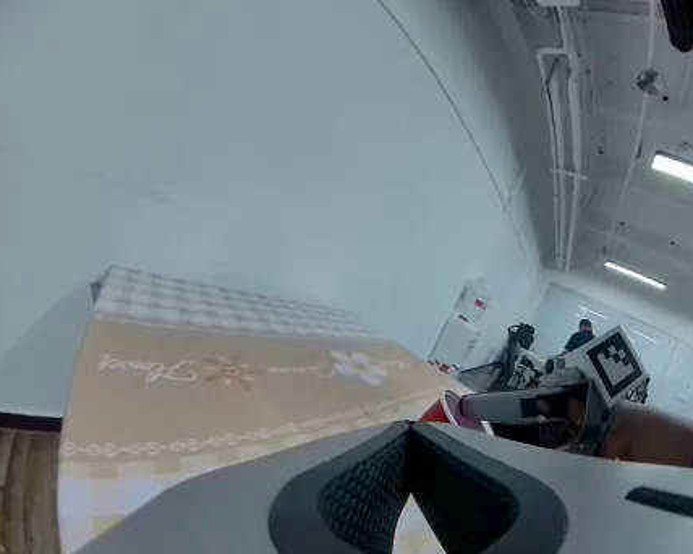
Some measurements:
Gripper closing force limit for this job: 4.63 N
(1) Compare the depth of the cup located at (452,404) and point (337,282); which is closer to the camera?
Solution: cup located at (452,404)
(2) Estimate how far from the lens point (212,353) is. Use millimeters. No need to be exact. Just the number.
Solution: 477
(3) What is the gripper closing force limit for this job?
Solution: 4.63 N
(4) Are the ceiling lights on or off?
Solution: on
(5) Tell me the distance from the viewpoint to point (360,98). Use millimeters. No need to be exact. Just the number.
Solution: 982
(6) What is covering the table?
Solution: a patterned tablecloth
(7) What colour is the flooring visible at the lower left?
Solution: brown
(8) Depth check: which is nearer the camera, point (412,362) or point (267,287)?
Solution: point (412,362)
